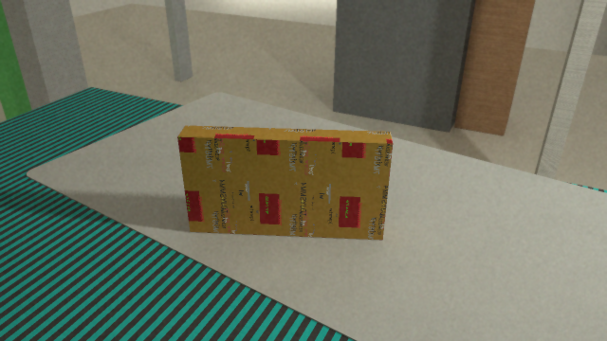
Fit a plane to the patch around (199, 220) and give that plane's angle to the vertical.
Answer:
Around 0°
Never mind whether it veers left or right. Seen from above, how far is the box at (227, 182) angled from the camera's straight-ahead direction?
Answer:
Around 87°
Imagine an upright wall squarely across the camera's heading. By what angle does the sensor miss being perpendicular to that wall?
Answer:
Around 61°
